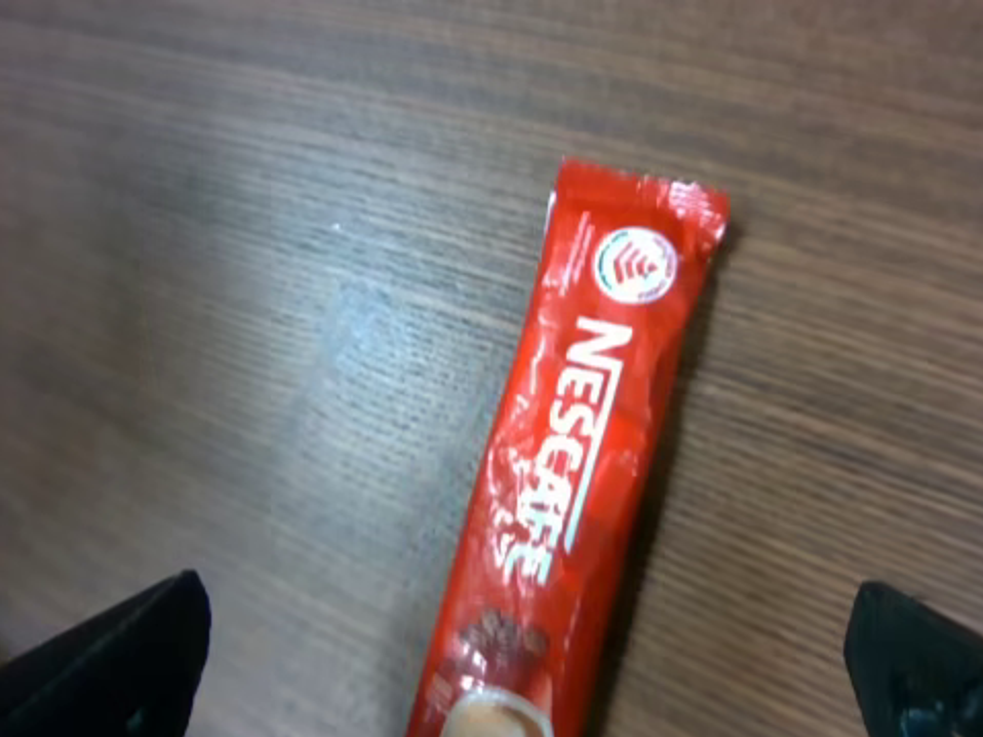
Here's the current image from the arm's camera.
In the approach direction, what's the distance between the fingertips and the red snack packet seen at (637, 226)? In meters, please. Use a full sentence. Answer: In the pointing direction, the distance still to close between the jaws and the red snack packet is 0.057 m.
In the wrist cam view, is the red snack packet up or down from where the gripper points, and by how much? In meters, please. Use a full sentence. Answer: For the arm to point straight at the red snack packet, its up/down shift in the gripper's own frame is 0.042 m up.
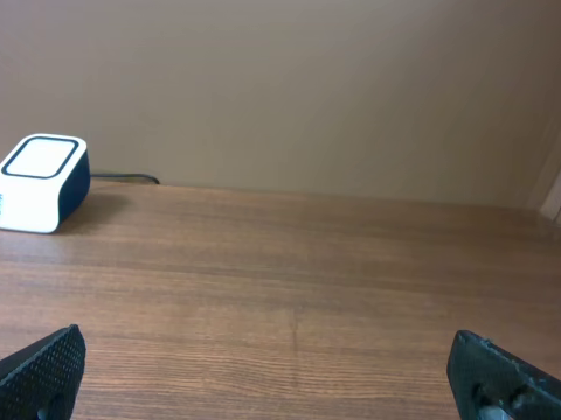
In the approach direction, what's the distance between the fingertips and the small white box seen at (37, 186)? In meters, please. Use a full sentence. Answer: In the pointing direction, the distance still to close between the jaws and the small white box is 0.340 m.
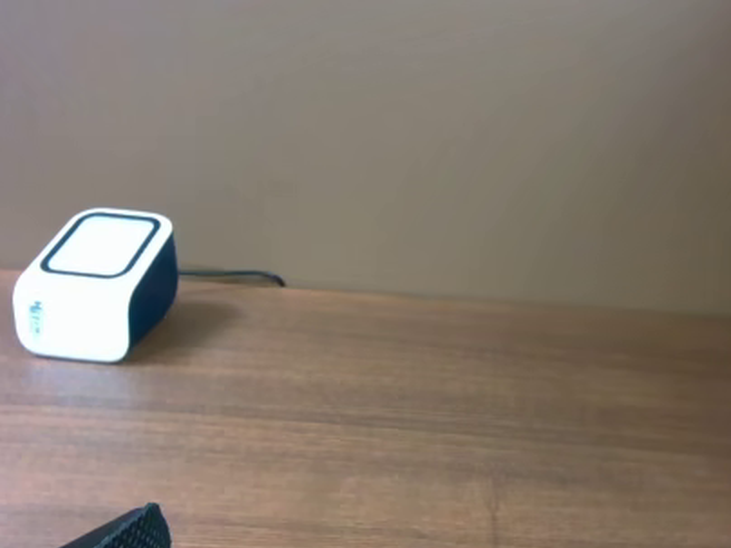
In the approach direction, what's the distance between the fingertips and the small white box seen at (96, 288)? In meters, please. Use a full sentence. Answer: In the pointing direction, the distance still to close between the jaws and the small white box is 0.340 m.
